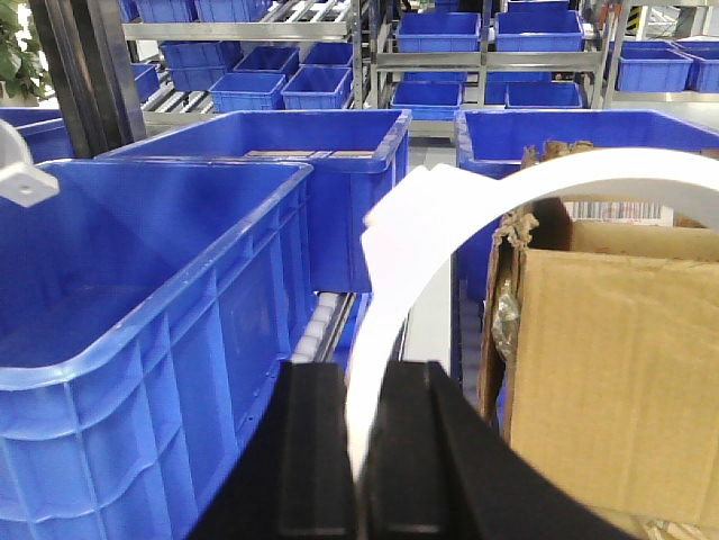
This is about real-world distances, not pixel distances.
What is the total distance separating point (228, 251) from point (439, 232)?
0.276 metres

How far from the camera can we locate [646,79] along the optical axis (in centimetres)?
240.6

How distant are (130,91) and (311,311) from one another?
507mm

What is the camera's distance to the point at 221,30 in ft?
8.003

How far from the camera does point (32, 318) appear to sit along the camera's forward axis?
1.950 ft

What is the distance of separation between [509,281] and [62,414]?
225mm

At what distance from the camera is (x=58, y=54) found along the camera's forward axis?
0.810m

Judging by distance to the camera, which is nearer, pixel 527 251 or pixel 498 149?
pixel 527 251

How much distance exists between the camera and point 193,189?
0.604m

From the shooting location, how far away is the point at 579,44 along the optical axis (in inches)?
94.23

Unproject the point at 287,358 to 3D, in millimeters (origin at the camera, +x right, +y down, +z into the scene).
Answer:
(-71, 98, 513)

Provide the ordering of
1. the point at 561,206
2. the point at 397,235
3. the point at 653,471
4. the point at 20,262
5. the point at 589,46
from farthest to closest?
the point at 589,46 → the point at 20,262 → the point at 561,206 → the point at 653,471 → the point at 397,235

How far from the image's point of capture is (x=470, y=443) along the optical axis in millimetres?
82

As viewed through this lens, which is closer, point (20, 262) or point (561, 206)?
point (561, 206)

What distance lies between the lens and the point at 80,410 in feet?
0.777

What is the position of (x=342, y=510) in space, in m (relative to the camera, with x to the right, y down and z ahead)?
(-0.003, 0.033, 0.073)

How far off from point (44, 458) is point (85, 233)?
438mm
